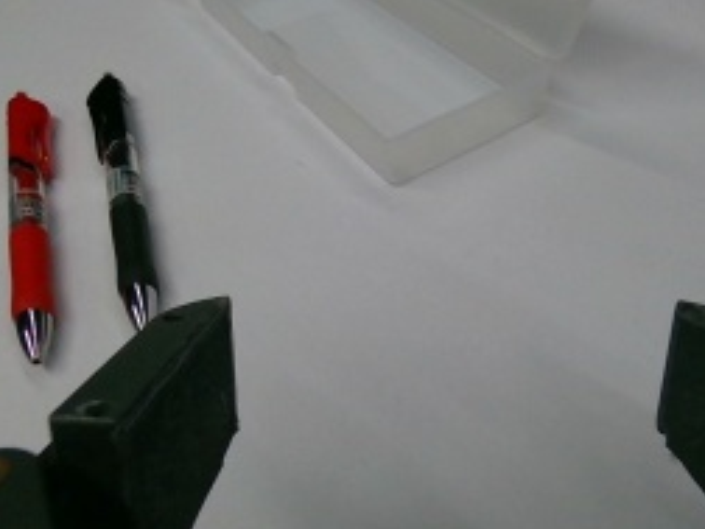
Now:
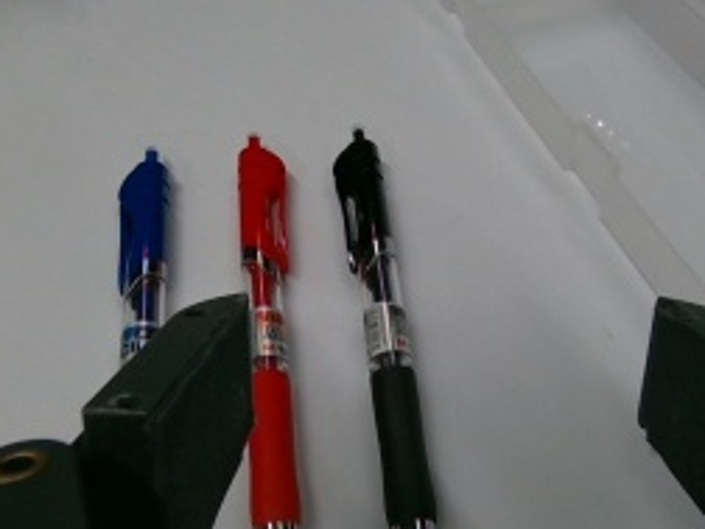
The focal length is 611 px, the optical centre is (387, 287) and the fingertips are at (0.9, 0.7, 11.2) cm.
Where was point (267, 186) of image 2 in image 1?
[31, 121]
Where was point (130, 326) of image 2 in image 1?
out of view
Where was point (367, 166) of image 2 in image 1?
[113, 92]
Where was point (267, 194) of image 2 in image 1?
[31, 127]
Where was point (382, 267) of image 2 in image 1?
[121, 150]
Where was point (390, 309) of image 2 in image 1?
[124, 171]
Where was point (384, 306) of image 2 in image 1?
[119, 170]
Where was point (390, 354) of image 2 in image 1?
[121, 196]
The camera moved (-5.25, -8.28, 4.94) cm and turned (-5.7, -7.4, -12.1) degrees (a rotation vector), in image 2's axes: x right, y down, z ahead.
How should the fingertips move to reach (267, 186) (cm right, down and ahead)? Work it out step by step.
In image 1: (31, 121)
Lens distortion: small
Without the rotation = (31, 121) rotated by (5.7, 7.4, 12.1) degrees = (165, 4)
Disparity in y = 4 − 186 = -182 px
Pixels from centre = 4 − 287 = -283 px
Depth = (focal length × move down − pixels from centre × move ahead) ÷ disparity = (611 × (-8.28) − (-283) × 4.94) ÷ (-182) = (-5059.08 − (-1398.02)) ÷ (-182) = -3661.06 ÷ (-182) = 20.1 cm
Right of the camera = (x − centre x) × depth ÷ focal length = (267 − 387) × 20.1 ÷ 611 = -3.9 cm
Down from the camera = (y − centre y) × depth ÷ focal length = (186 − 287) × 20.1 ÷ 611 = -3.3 cm
Offset = (right, down, depth) − fingertips = (-3.9, -3.3, 20.1) − (0.9, 0.7, 11.2) = (-4.8, -4.0, 8.9) cm
Between the fingers? no
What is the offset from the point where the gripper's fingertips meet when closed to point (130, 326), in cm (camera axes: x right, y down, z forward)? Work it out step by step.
In image 1: out of view, so can't triangulate
Estimated depth ≈ 16.7 cm
Right of the camera = (x − centre x) × depth ÷ focal length = (130 − 387) × 16.7 ÷ 611 = -7.0 cm
Down from the camera = (y − centre y) × depth ÷ focal length = (326 − 287) × 16.7 ÷ 611 = 1.1 cm
Offset = (right, down, depth) − fingertips = (-7.0, 1.1, 16.7) − (0.9, 0.7, 11.2) = (-7.9, 0.4, 5.5) cm
Between the fingers? no
